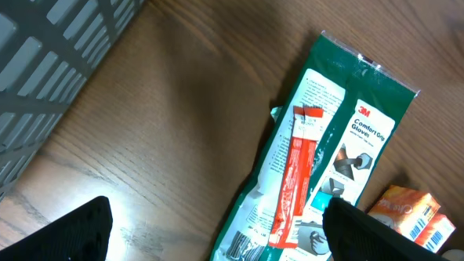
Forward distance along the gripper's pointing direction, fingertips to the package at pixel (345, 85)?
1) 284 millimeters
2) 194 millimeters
2)
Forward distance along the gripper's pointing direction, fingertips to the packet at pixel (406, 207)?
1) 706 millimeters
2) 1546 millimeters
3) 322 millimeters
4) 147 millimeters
4)
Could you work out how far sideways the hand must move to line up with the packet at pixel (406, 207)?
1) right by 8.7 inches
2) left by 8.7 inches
1)
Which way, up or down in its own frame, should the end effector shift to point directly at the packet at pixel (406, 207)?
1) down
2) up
1)
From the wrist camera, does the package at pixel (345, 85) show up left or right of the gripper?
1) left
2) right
2)
